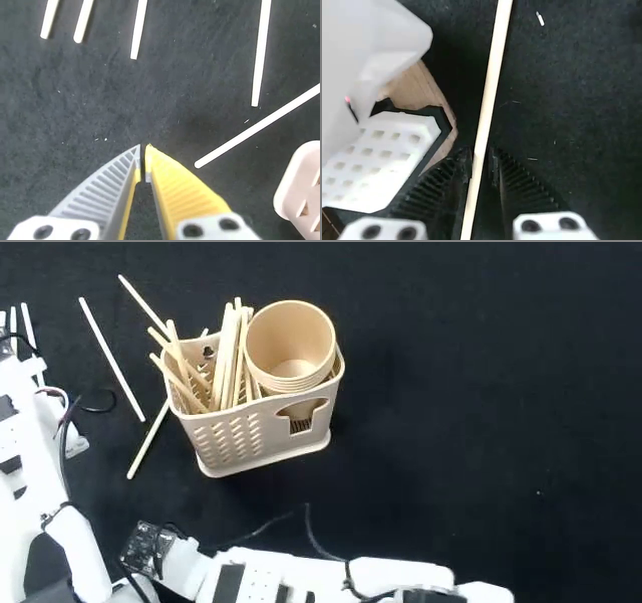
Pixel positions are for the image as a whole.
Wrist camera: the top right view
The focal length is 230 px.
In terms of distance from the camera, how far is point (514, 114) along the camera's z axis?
0.108m

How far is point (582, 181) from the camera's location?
0.378ft

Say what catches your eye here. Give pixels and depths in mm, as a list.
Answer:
- held chopstick (490, 90): 103 mm

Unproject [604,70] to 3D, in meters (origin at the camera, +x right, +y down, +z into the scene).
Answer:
(0.054, -0.020, 0.098)

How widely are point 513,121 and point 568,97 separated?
27 millimetres

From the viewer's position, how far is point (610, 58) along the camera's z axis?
0.097m

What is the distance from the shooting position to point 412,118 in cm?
9.2

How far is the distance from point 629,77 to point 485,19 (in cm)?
6.6

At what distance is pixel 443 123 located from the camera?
0.100 meters

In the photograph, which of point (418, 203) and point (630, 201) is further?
point (630, 201)

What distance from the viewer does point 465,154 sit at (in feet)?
0.373

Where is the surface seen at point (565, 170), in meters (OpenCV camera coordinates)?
(0.043, 0.027, 0.115)

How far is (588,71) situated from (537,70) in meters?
0.022

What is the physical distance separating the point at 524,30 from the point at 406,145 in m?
0.068

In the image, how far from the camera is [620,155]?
109 mm

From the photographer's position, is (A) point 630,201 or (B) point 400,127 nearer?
(B) point 400,127

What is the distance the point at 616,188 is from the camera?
0.115m
